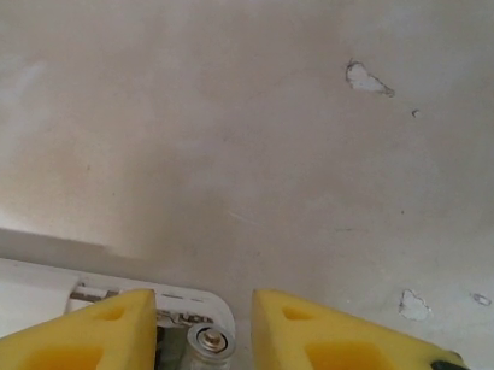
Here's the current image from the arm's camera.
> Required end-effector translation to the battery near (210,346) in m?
right 0.001 m, then down 0.005 m, then back 0.003 m
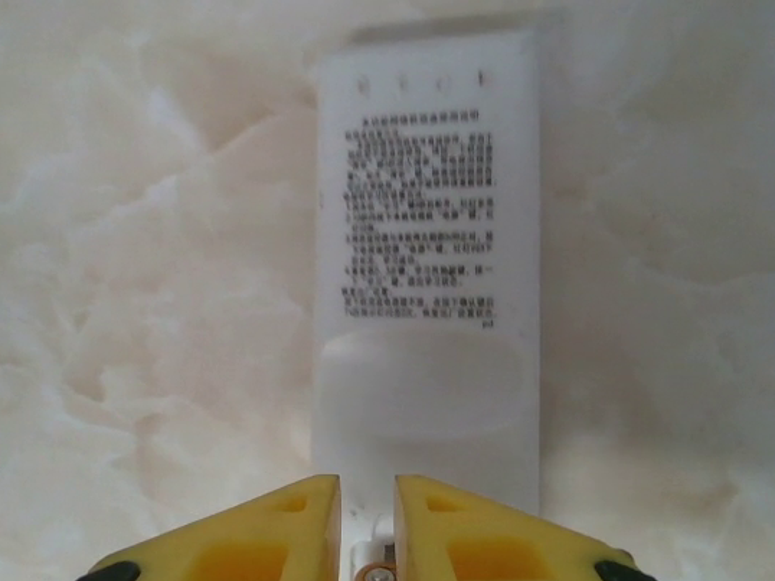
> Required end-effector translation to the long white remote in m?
right 0.012 m, then up 0.012 m, then forward 0.029 m
